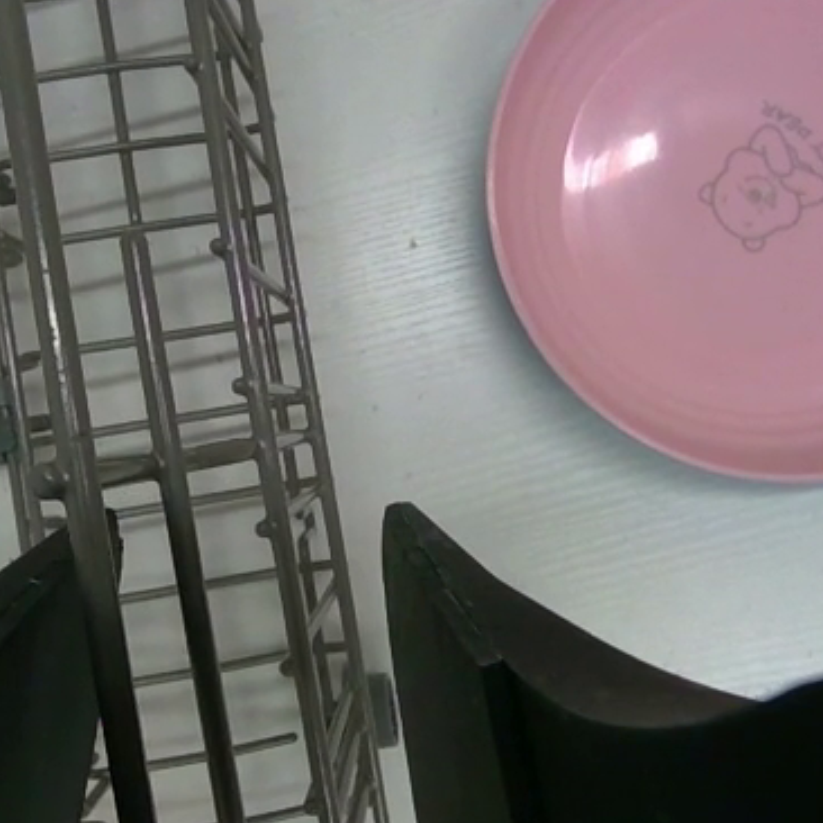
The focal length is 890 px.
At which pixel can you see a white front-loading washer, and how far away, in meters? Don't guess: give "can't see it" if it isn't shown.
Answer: can't see it
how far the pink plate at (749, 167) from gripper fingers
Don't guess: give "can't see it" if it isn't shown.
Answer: Roughly 0.266 m.
